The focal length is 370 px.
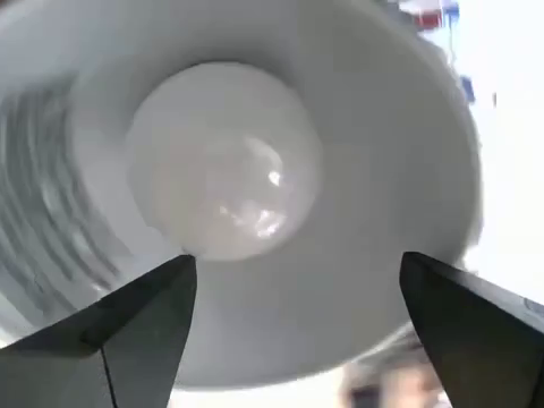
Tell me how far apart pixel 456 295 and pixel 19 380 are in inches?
3.12

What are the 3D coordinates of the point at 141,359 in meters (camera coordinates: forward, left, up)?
(0.070, 0.025, -0.030)

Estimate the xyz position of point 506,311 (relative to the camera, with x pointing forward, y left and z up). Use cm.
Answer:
(6.9, -4.4, -2.0)

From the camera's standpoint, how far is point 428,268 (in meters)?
0.092

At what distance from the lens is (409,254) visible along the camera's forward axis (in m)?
0.104

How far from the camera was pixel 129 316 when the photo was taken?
0.067 meters

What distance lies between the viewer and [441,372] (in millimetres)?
87

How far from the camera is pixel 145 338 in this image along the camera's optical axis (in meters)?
0.072

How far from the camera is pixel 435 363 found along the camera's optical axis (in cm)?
8.9

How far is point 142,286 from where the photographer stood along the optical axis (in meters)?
0.081

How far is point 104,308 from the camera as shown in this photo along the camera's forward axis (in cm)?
7.0

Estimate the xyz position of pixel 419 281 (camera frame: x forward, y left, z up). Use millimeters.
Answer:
(95, -38, -20)

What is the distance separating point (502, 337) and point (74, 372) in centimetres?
7.2

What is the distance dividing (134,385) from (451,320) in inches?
2.68

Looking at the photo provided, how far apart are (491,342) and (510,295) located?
1.3 cm

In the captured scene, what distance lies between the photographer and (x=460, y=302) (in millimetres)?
79
